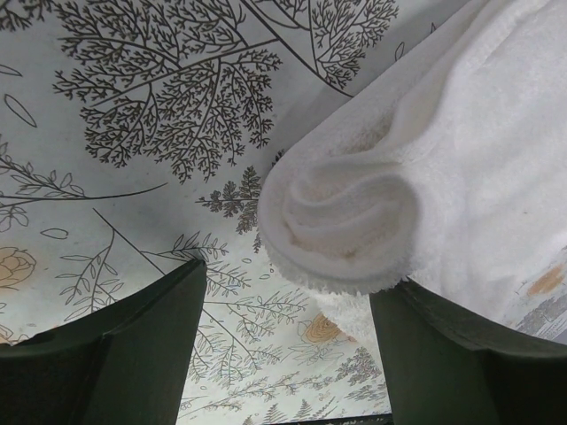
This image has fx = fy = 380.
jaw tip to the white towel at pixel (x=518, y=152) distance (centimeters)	12
